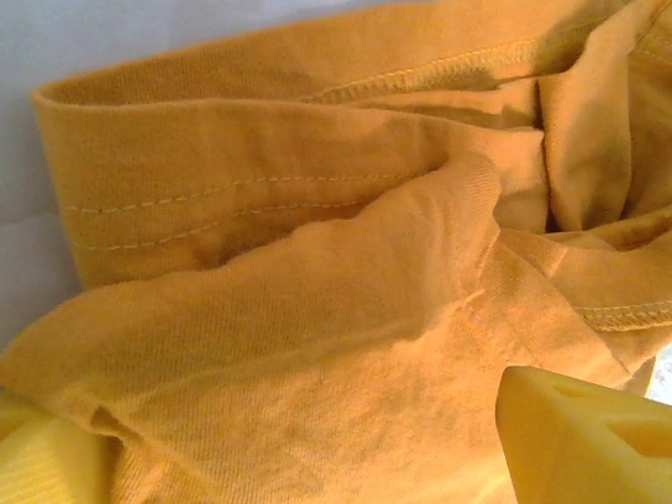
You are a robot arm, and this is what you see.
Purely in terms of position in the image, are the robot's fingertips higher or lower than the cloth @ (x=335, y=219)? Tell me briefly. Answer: In the image, the robot's fingertips appear lower than the cloth @ (x=335, y=219).
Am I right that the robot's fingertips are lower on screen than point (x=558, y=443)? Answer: No.
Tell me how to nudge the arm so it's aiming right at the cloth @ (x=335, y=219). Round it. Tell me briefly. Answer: That's 0 cm right and 3 cm up.
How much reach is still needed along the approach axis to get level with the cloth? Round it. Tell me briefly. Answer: Around 2 cm forward.
